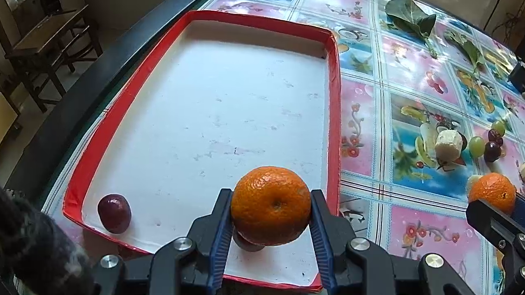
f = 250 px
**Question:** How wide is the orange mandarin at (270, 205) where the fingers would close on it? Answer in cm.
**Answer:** ~3.4cm

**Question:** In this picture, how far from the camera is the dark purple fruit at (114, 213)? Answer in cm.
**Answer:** ~15.1cm

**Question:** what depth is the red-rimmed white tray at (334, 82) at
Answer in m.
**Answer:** ~0.256m

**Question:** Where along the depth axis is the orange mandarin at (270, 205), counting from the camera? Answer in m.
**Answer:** ~0.098m

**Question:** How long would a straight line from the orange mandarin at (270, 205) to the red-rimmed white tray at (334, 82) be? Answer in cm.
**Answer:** ~18.9cm

